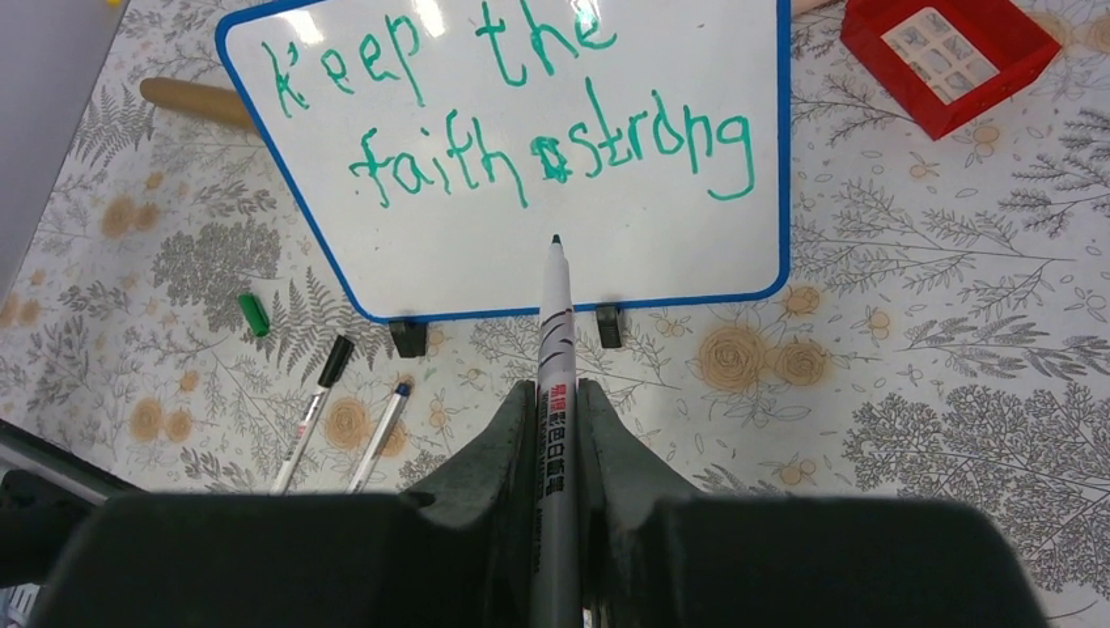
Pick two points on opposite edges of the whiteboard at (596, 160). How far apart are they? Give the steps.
Physical span ≈ 30.0 cm
Edges: (276, 160), (788, 160)
Apparent span = 788 - 276 = 512 px
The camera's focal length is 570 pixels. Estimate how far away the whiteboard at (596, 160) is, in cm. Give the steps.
Depth = focal length * physical span / apparent span = 570 * 30.0 / 512 = 33.4 cm
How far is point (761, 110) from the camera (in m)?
0.276
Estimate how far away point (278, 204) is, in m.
0.505
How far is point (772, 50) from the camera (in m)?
0.259
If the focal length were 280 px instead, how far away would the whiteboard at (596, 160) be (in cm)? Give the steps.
Depth = focal length * physical span / apparent span = 280 * 30.0 / 512 = 16.4 cm
